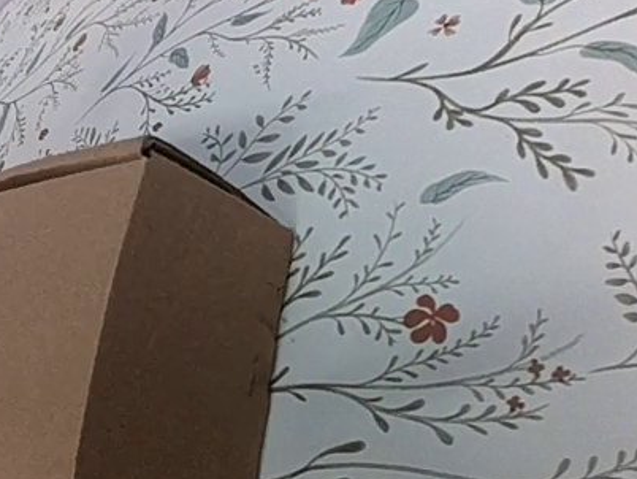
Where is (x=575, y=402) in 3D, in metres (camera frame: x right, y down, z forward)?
(0.060, 0.037, 0.112)

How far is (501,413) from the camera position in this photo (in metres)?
0.12

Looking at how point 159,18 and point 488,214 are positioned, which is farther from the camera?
point 159,18

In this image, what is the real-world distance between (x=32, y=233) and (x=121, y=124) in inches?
5.10

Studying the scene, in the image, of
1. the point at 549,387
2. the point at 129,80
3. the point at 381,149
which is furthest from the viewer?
the point at 129,80

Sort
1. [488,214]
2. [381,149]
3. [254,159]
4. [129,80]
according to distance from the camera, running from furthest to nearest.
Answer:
[129,80] → [254,159] → [381,149] → [488,214]

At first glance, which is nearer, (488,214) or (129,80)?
(488,214)

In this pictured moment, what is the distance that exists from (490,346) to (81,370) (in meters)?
0.10

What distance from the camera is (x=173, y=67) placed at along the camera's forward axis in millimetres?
252

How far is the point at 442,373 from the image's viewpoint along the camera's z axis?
132mm

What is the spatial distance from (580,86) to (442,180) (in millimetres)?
50

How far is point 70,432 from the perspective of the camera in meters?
0.11

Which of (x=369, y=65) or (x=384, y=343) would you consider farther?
(x=369, y=65)

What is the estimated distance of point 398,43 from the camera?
18.1cm

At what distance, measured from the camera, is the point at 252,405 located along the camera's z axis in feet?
0.49

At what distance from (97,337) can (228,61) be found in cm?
15.3

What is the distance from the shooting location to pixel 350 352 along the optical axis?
0.15 metres

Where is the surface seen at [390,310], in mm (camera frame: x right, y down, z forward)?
(20, 19, 146)

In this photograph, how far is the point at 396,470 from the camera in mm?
128

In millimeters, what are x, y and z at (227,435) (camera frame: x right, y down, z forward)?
(-26, 53, 140)

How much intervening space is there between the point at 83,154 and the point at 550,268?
0.13 metres

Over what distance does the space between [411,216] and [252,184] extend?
0.06 metres

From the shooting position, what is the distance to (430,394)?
131mm
